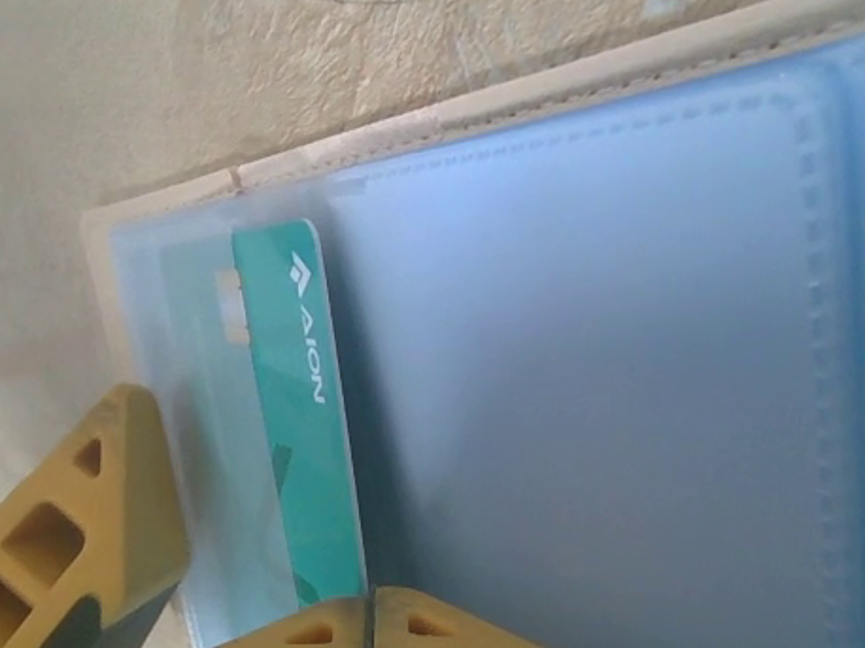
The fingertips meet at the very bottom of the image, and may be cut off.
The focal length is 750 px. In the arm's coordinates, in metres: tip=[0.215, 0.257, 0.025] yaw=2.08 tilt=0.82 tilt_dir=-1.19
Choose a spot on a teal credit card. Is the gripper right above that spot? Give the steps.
Teal credit card: at (308, 460)
Going straight down, the gripper lands at: (438, 587)
Gap right in the picture ≈ -0.019 m
Gap up in the picture ≈ 0.014 m
Picture right, in the arm's axes = (cos(yaw), sin(yaw)) = (cos(2.08), sin(2.08)) = (-0.487, 0.873)
Picture up, in the arm's axes = (-sin(yaw), cos(yaw)) = (-0.873, -0.487)
Move = gap right · picture right + gap up · picture up = -0.019 · (-0.487, 0.873) + 0.014 · (-0.873, -0.487) = (-0.003, -0.023) m
New position = tip + move = (0.215, 0.257) + (-0.003, -0.023) = (0.212, 0.234) m
Length of the move = √((-0.003)² + (-0.023)²) = 0.023 m
Lined up (within 0.02 m)? 0.023 ≥ 0.02, so no
